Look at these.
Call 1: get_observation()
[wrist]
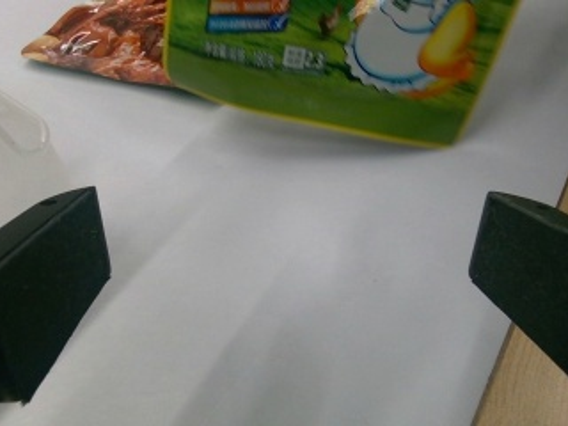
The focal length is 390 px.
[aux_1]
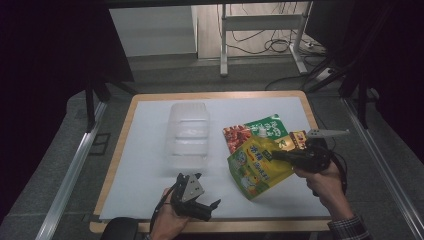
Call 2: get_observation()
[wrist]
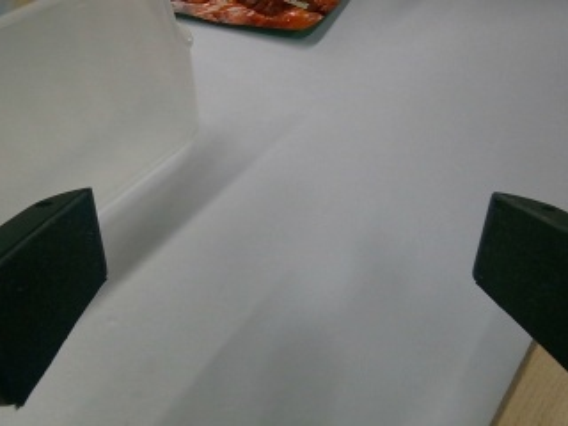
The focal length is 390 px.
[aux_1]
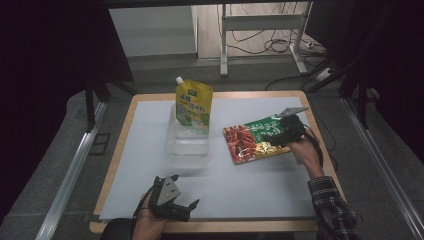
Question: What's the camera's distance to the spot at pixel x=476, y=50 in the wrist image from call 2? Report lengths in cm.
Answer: As far as I can tell, the spot at pixel x=476, y=50 in the wrist image from call 2 is 24.8 centimeters from the camera.

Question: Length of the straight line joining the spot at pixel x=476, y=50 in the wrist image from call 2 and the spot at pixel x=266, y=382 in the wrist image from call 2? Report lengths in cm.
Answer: The actual distance between the spot at pixel x=476, y=50 in the wrist image from call 2 and the spot at pixel x=266, y=382 in the wrist image from call 2 is close to 23.5 centimeters.

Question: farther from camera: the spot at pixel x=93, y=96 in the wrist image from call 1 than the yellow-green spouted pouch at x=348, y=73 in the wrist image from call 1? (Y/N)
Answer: Y

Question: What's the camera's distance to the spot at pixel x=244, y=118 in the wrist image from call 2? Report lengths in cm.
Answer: The spot at pixel x=244, y=118 in the wrist image from call 2 lies at roughly 21.7 centimeters from the camera.

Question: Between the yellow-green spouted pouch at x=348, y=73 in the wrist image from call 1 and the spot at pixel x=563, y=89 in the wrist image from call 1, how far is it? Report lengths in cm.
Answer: Between the spot at pixel x=563, y=89 in the wrist image from call 1 and the yellow-green spouted pouch at x=348, y=73 in the wrist image from call 1, the distance is 13.9 centimeters.

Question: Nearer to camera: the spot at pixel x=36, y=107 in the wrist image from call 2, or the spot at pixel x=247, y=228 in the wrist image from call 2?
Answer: Comparing the spot at pixel x=36, y=107 in the wrist image from call 2 with the spot at pixel x=247, y=228 in the wrist image from call 2, the nearer to the camera is the spot at pixel x=36, y=107 in the wrist image from call 2.

